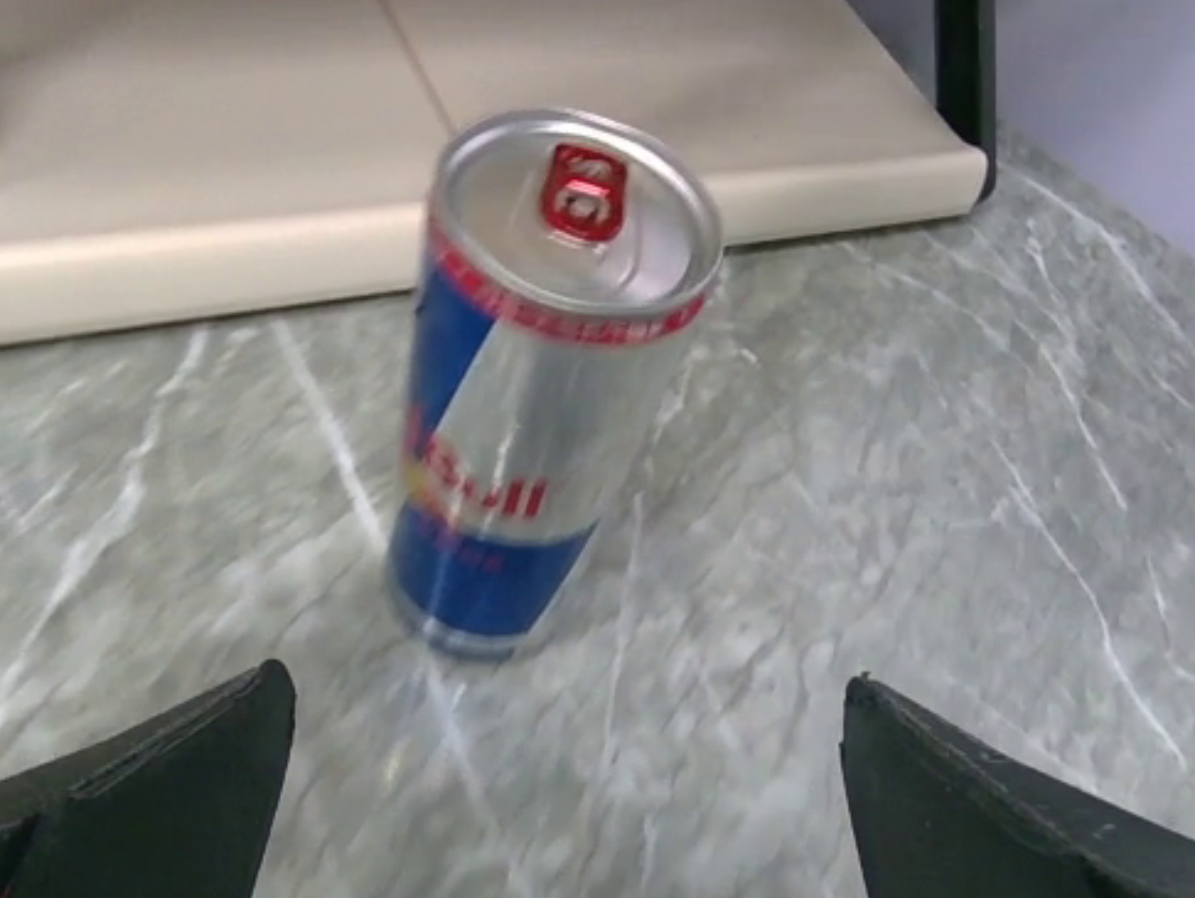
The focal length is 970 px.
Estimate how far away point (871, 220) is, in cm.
40.2
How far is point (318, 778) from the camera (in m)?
0.24
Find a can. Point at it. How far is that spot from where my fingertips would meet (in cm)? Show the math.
Where the fingertips would meet: pixel (563, 696), depth ≈ 14.9 cm
Can: pixel (574, 249), depth ≈ 16.3 cm
Ahead = object depth - fingertip depth = 16.3 - 14.9 = 1.4 cm
Right of the fingertips ≈ 0.1 cm
Down from the fingertips ≈ -7.4 cm
Straight-line distance = √(ahead² + right² + down²) = √(1.4² + 0.1² + (-7.4)²) = 7.5 cm
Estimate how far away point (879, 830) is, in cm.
12.8
